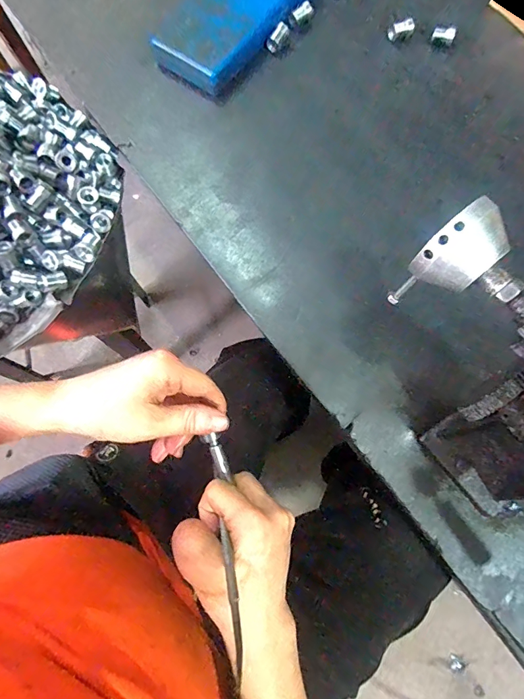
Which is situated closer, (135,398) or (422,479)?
(135,398)

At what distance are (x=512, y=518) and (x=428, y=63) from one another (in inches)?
18.89

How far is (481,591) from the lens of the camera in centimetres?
33.0

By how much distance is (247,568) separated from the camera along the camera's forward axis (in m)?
0.263

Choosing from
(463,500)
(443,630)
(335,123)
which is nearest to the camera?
(463,500)

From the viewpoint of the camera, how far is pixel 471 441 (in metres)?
0.344

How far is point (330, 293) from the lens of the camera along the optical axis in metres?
0.399

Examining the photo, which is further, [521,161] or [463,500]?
[521,161]

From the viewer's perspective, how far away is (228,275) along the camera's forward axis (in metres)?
0.404

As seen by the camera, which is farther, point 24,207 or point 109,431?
point 24,207

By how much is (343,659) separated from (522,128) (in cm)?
56.2

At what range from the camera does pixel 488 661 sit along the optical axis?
2.642 ft

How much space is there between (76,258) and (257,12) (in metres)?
0.333

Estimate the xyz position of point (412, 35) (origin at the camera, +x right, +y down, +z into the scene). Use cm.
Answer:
(17.3, -36.1, 47.2)

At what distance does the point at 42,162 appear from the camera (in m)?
0.435

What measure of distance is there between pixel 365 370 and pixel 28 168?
1.295 feet

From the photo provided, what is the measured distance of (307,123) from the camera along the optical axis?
0.448 meters

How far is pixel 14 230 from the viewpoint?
0.397 meters

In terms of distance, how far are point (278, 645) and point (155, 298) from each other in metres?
0.856

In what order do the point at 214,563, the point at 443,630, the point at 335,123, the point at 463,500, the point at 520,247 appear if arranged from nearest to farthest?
1. the point at 214,563
2. the point at 463,500
3. the point at 520,247
4. the point at 335,123
5. the point at 443,630

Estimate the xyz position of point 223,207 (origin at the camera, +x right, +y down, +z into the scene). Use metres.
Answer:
(-0.039, -0.146, 0.421)

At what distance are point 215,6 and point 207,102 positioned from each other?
0.105m

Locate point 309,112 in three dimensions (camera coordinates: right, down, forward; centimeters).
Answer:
(5.2, -26.0, 45.1)
